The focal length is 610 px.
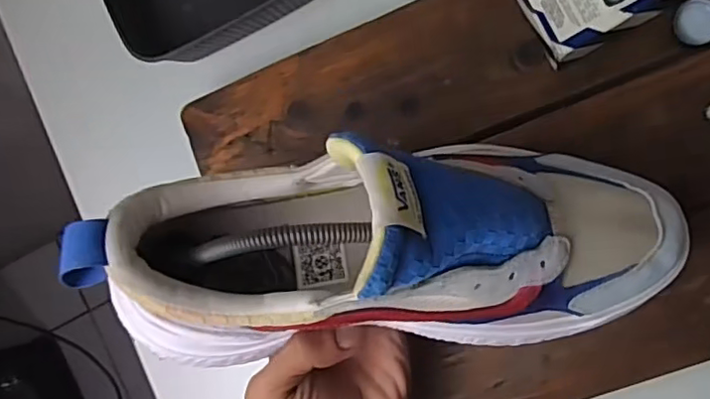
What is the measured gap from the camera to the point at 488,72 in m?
0.398

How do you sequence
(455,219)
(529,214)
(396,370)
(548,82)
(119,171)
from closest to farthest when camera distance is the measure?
(455,219) → (529,214) → (396,370) → (548,82) → (119,171)

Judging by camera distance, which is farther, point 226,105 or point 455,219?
point 226,105

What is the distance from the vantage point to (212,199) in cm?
29.2

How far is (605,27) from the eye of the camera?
344 millimetres

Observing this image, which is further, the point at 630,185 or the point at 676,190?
the point at 676,190

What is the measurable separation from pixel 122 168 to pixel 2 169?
29.80 inches

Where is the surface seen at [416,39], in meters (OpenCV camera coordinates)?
(0.042, -0.105, 0.407)

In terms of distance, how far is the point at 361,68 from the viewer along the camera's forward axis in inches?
16.53

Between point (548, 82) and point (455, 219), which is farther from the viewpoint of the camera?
point (548, 82)

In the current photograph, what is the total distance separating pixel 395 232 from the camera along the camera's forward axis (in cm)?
22.5

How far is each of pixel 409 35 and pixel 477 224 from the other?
195 mm

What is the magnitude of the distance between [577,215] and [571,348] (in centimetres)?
12.2

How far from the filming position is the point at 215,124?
0.447 meters

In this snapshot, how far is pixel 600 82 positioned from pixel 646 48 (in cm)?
3.4

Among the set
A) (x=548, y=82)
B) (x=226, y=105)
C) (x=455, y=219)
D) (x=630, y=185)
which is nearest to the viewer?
(x=455, y=219)

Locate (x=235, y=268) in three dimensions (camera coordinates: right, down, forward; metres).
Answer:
(-0.063, 0.038, 0.336)

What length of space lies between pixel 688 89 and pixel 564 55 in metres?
0.084

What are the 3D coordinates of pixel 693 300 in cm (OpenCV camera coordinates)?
(21.1, 6.2, 35.6)

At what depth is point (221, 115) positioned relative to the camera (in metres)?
0.447

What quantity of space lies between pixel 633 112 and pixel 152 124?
440 millimetres

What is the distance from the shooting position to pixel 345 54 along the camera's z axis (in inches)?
16.64

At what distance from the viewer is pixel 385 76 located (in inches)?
16.27
